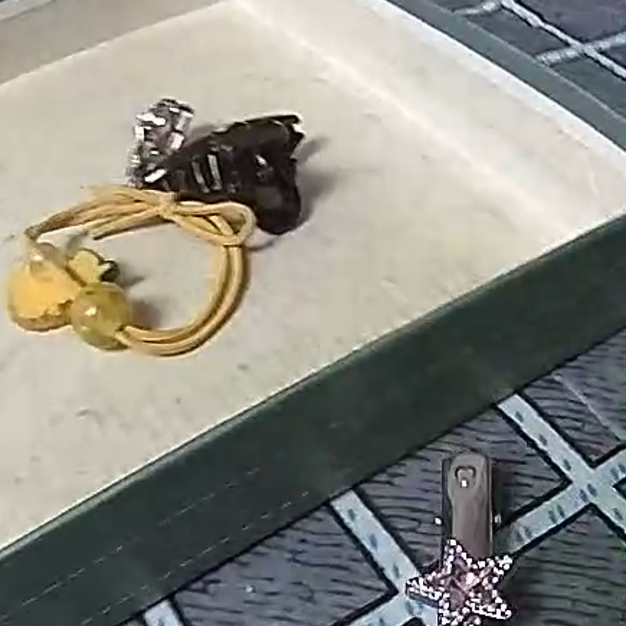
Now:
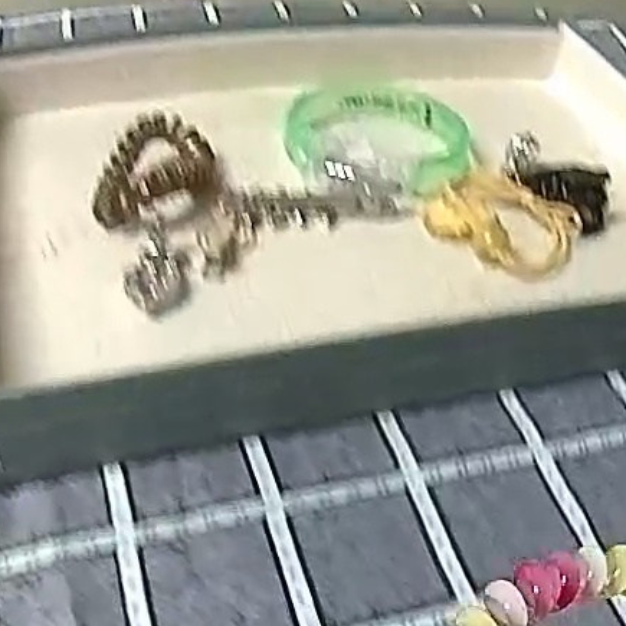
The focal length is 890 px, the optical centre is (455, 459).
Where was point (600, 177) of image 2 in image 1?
[277, 128]
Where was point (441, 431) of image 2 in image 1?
out of view
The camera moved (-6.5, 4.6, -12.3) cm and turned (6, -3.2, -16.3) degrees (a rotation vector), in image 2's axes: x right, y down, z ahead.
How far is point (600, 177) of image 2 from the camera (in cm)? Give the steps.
In image 1: (277, 128)
Lens distortion: too large to triangulate
Depth ≈ 32.7 cm
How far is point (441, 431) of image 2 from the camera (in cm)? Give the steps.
In image 1: out of view, so can't triangulate
Depth ≈ 25.3 cm
